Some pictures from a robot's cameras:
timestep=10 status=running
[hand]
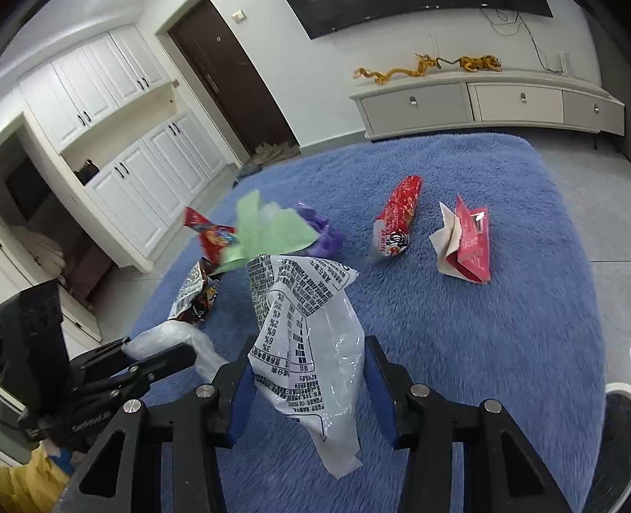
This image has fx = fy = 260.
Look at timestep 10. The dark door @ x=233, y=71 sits 197 cm from the camera.
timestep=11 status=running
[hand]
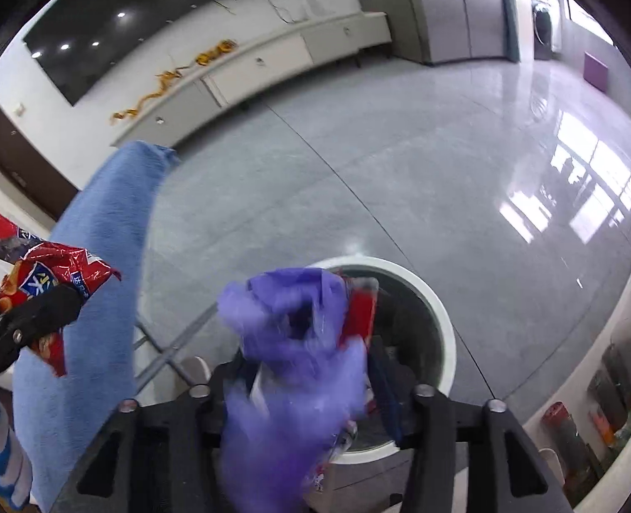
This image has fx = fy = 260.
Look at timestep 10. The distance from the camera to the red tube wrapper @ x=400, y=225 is 22 cm.
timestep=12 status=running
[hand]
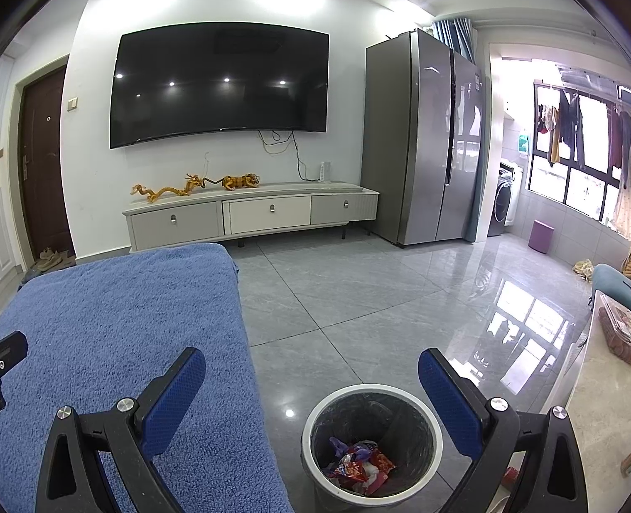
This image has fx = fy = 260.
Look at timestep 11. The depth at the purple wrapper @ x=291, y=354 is 8 cm.
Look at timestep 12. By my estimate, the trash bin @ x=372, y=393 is 44 cm from the camera.
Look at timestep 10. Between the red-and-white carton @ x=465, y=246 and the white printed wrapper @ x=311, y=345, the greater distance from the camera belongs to the red-and-white carton.
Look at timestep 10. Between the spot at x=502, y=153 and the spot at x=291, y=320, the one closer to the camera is the spot at x=291, y=320.
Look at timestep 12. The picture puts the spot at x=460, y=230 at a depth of 211 cm.
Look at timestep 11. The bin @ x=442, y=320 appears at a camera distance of 25 cm.
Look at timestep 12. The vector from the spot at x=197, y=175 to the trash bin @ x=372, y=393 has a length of 169 cm.
